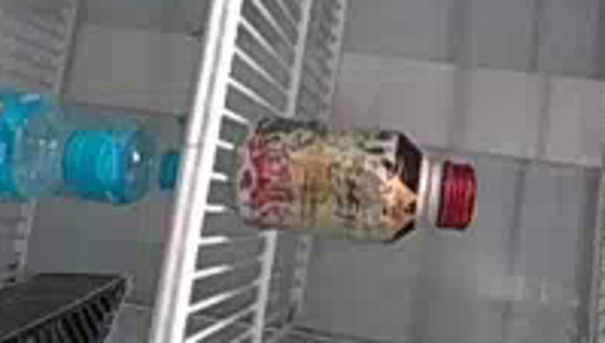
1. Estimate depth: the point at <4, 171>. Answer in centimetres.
The distance from the camera to the point at <4, 171> is 37.1 cm.
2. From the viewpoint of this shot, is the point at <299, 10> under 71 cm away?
Yep
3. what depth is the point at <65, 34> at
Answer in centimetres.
The camera depth at the point at <65, 34> is 68.9 cm.
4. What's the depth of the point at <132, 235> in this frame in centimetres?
The distance from the camera to the point at <132, 235> is 66.8 cm.
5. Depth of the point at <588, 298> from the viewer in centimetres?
The point at <588, 298> is at a depth of 60.3 cm.
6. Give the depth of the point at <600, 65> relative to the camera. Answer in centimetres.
The camera is separated from the point at <600, 65> by 62.3 cm.
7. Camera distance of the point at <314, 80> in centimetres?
The distance between the camera and the point at <314, 80> comes out to 61.7 cm.
